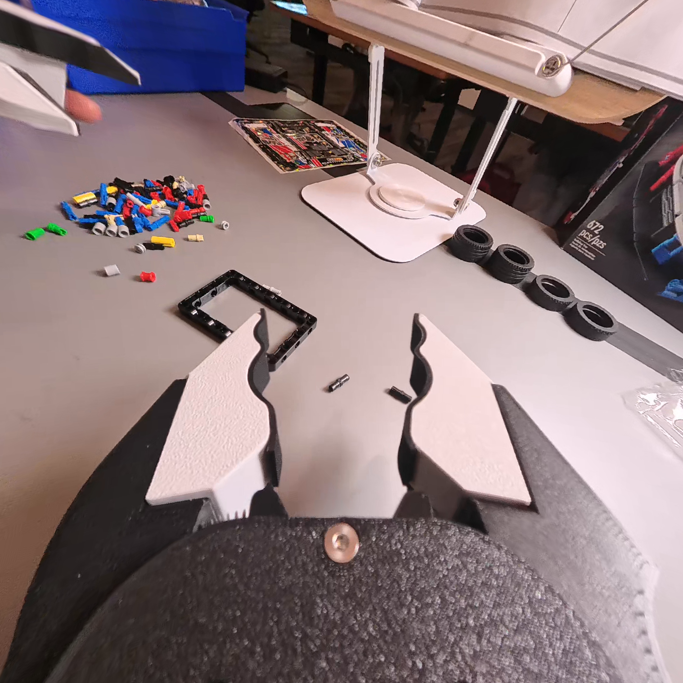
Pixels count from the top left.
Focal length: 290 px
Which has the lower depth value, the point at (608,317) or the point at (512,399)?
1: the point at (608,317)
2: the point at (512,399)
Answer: 2
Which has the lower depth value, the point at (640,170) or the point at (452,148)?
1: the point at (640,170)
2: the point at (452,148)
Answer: 1
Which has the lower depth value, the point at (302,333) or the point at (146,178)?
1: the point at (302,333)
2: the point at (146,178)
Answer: 1
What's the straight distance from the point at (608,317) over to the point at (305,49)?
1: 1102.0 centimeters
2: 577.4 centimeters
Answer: 2
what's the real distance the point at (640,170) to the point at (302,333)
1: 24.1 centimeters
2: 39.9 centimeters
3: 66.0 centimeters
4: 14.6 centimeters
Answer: 2
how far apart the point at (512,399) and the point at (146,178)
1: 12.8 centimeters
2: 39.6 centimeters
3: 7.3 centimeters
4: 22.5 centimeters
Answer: 2
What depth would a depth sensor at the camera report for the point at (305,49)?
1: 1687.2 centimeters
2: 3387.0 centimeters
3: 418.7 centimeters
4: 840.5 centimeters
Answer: 3
